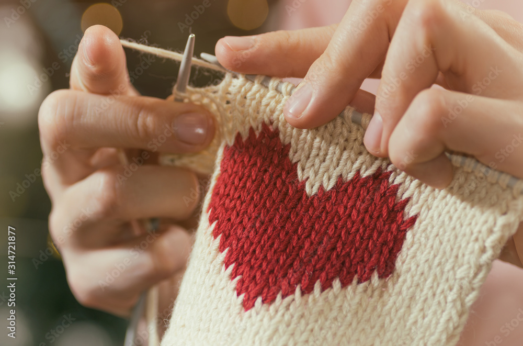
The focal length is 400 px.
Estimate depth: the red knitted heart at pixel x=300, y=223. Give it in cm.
13.1 centimeters
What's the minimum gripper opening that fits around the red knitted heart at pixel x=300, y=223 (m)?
0.064 meters
